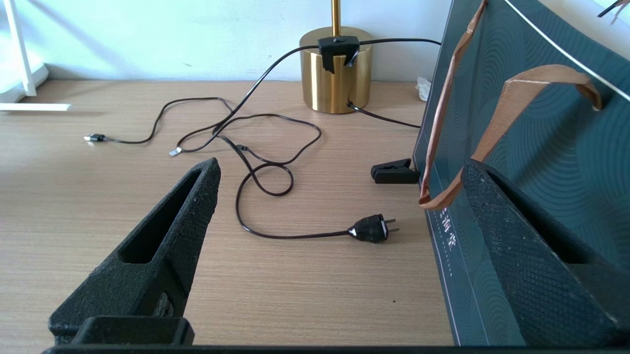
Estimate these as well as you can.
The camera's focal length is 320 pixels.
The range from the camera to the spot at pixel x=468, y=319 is 0.272 m.
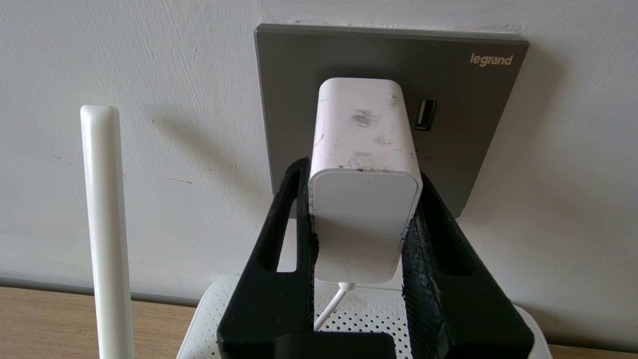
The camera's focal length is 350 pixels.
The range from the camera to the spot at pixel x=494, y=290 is 0.073 m.
